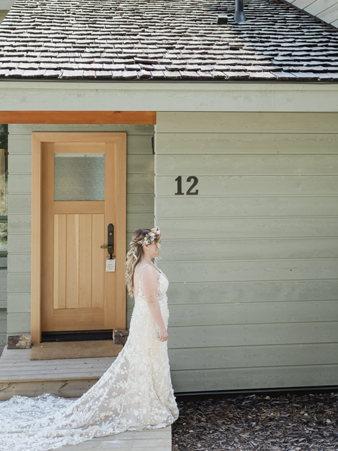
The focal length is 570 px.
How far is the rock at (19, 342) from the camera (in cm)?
609.8
